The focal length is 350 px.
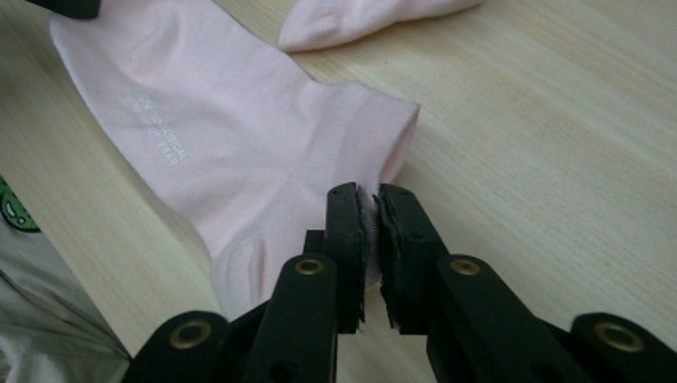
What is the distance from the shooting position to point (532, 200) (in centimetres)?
13.0

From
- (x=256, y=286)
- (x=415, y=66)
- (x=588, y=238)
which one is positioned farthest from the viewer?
(x=415, y=66)

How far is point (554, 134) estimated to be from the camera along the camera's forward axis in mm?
135

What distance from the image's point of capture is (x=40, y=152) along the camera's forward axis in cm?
17.1

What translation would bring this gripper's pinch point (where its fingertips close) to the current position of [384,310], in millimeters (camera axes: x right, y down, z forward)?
(8, 36, 11)

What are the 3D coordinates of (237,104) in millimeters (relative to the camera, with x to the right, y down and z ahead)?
(-40, -34, 136)

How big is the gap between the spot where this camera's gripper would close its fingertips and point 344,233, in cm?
4.1

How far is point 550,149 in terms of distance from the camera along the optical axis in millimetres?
134

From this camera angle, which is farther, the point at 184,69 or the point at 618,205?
the point at 184,69

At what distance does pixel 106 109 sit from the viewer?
0.127m

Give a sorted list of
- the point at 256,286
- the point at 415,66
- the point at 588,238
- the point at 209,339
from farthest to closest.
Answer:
the point at 415,66, the point at 588,238, the point at 256,286, the point at 209,339

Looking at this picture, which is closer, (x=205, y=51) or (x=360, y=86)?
(x=360, y=86)

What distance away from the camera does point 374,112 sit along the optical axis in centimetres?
9.9

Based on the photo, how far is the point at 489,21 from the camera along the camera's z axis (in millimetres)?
152

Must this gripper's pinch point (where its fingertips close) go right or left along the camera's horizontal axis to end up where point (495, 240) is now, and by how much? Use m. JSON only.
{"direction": "right", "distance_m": 0.050}

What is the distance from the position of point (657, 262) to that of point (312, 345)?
0.439 ft

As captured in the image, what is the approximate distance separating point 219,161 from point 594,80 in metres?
0.148

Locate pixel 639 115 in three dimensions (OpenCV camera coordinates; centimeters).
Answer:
(11.6, -2.9, 13.2)

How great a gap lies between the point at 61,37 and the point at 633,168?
23.4 centimetres

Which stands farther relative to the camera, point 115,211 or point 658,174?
point 115,211

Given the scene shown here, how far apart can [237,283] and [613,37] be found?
0.174m

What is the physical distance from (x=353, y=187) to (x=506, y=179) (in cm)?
7.6

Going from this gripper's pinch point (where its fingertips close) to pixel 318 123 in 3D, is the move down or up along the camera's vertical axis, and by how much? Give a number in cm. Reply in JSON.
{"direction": "up", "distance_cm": 2.9}

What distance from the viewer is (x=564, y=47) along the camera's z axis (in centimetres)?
14.4

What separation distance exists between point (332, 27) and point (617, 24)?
11.8 centimetres

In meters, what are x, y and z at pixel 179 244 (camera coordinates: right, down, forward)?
(-0.067, 0.023, 0.147)

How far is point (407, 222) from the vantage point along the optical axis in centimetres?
7.7
